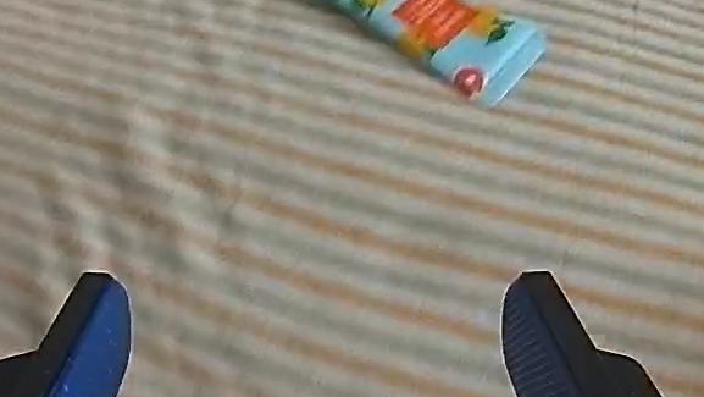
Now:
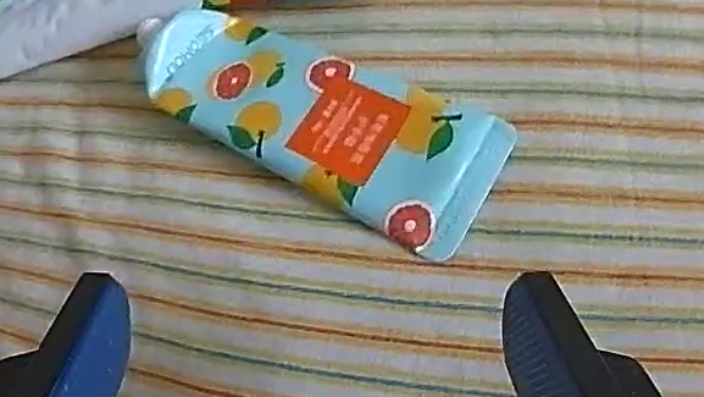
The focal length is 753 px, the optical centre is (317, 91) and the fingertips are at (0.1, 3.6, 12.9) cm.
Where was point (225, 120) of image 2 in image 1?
out of view
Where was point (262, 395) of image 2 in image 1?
[346, 164]
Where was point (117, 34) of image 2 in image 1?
out of view
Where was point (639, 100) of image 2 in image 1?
[631, 44]
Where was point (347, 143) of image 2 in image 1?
[433, 22]
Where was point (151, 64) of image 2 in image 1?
out of view
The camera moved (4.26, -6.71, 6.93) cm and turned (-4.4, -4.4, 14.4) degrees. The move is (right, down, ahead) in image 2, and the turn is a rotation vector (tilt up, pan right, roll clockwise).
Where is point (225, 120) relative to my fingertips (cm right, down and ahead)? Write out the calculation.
Same point in image 1: out of view, so can't triangulate
Depth ≈ 19.1 cm
Right of the camera = (x − centre x) × depth / focal length = (225 − 317) × 19.1 / 753 = -2.3 cm
Down from the camera = (y − centre y) × depth / focal length = (120 − 91) × 19.1 / 753 = 0.7 cm
Offset = (right, down, depth) − fingertips = (-2.3, 0.7, 19.1) − (0.1, 3.6, 12.9) = (-2.4, -2.9, 6.2) cm
If I closed now, would that point be between the fingertips? no
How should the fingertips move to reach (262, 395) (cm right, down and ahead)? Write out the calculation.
Same point in image 1: (346, 164)
Lens distortion: large, but it mostly cancels out here
Corrected for the turn = (346, 164) rotated by (4.4, 4.4, -14.4) degrees = (413, 90)
Disparity in y = 90 − 395 = -305 px
Pixels from centre = 90 − 91 = -1 px
Depth = (focal length × move down − pixels from centre × move ahead) / disparity = (753 × (-6.71) − (-1) × 6.93) / (-305) = (-5052.63 − (-6.93)) / (-305) = -5045.7 / (-305) = 16.5 cm
Right of the camera ≈ -1.3 cm
Down from the camera ≈ 7.1 cm
Offset = (right, down, depth) − fingertips = (-1.3, 7.1, 16.5) − (0.1, 3.6, 12.9) = (-1.4, 3.5, 3.6) cm
If I closed now, would that point be between the fingertips? no
